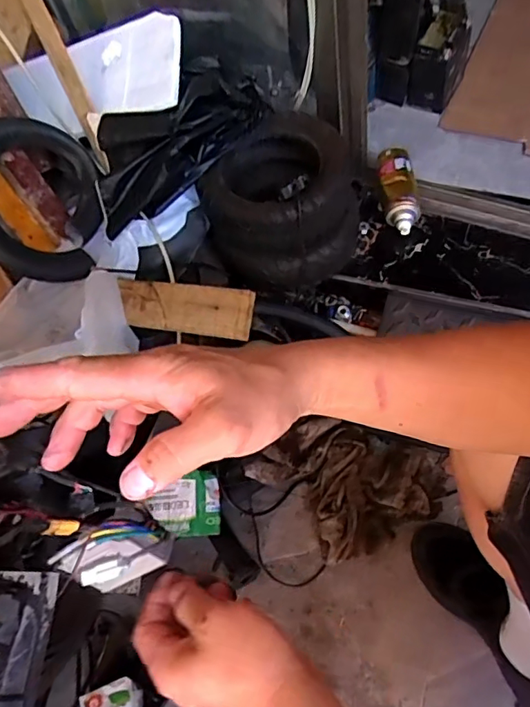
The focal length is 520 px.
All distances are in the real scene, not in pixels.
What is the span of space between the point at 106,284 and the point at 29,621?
558 millimetres

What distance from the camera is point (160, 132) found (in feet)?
2.769

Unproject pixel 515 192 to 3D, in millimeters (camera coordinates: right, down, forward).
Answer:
(490, -311, 969)

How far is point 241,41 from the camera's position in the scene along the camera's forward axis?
111.3cm

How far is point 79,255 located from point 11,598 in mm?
641

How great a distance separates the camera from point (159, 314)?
31.25 inches

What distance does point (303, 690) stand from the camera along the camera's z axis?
31.3 cm

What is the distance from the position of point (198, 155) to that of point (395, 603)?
74.6 cm

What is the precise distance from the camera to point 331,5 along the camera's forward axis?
0.795m

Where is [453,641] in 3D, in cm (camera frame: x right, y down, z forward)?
(27.0, 41.1, 68.1)

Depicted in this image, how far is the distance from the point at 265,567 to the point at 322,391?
554 millimetres

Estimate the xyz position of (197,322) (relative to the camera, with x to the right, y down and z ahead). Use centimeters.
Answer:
(-8.9, -4.2, 75.6)

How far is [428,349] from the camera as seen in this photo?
332 mm

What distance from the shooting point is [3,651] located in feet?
1.023

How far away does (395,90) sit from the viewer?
3.619 feet

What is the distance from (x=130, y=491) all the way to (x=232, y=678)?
0.480ft

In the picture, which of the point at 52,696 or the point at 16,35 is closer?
the point at 52,696

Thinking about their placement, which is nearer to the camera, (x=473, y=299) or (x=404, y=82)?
(x=473, y=299)

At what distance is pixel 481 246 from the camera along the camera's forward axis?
0.918 m

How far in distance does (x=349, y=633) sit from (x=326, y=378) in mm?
551

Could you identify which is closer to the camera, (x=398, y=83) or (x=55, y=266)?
(x=55, y=266)

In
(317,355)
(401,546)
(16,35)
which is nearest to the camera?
(317,355)

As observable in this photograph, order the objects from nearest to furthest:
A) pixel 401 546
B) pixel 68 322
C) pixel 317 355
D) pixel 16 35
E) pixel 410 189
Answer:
1. pixel 317 355
2. pixel 401 546
3. pixel 68 322
4. pixel 410 189
5. pixel 16 35
